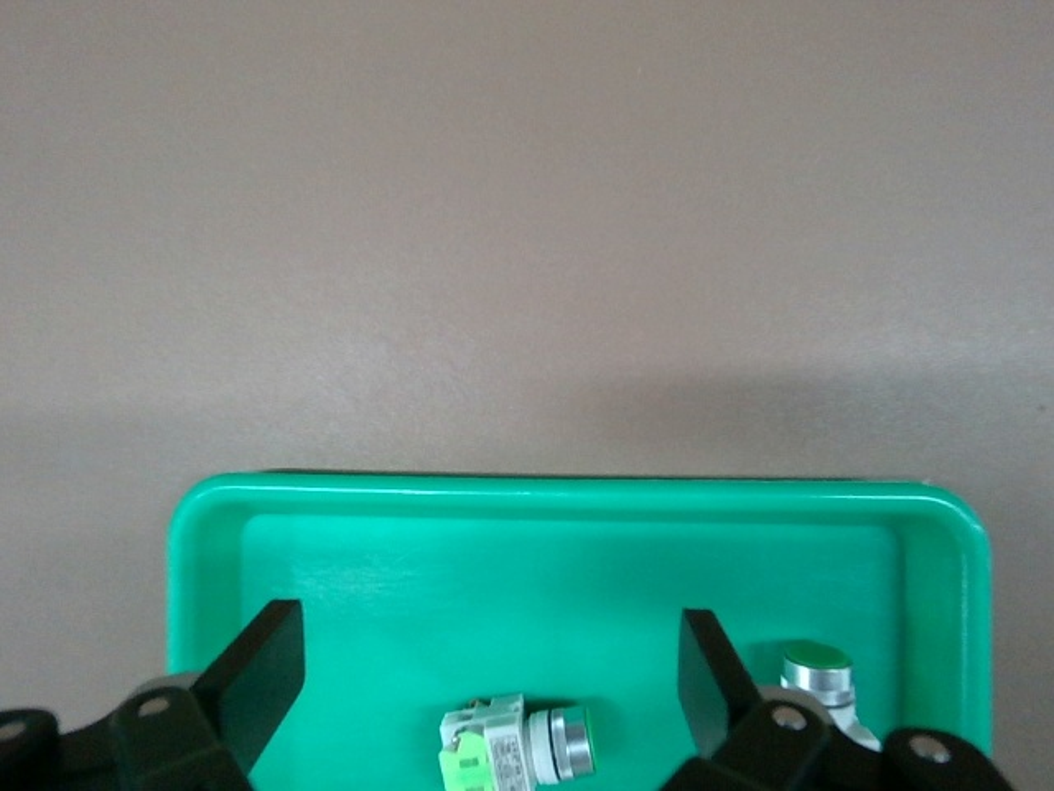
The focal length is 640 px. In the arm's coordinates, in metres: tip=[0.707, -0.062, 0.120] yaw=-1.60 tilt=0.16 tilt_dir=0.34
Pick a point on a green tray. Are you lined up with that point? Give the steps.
Green tray: at (452, 592)
Spot straight below the gripper: (525, 558)
Error right in the image ≈ -0.033 m
Error up in the image ≈ -0.015 m
Image right, in the arm's axes = (cos(yaw), sin(yaw)) = (cos(-1.60), sin(-1.60)) = (-0.029, -1.000)
Image up, in the arm's axes = (-sin(yaw), cos(yaw)) = (1.000, -0.029)
Move = error right * image right + error up * image up = -0.033 * (-0.029, -1.000) + (-0.015) * (1.000, -0.029) = (-0.014, 0.033) m
Target = tip + move = (0.707, -0.062) + (-0.014, 0.033) = (0.693, -0.029) m
Length of the move = sqrt((-0.014)^2 + 0.033^2) = 0.036 m
Lined up (within 0.02 m)? 0.036 >= 0.02, so no
